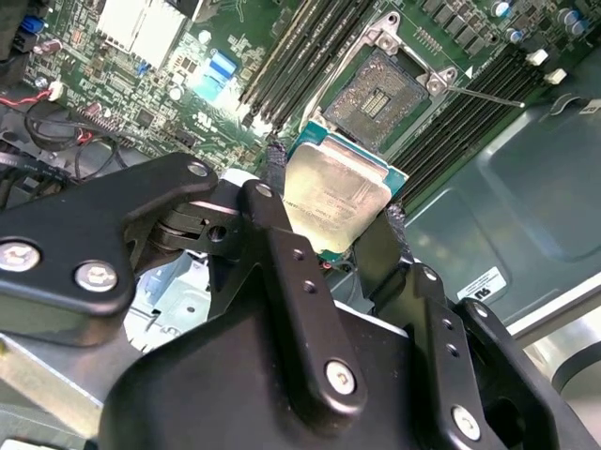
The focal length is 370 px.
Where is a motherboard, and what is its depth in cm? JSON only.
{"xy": [416, 82], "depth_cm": 25.8}
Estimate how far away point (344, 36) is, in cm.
24.4
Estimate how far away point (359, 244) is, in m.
0.155
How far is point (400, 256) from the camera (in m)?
0.129
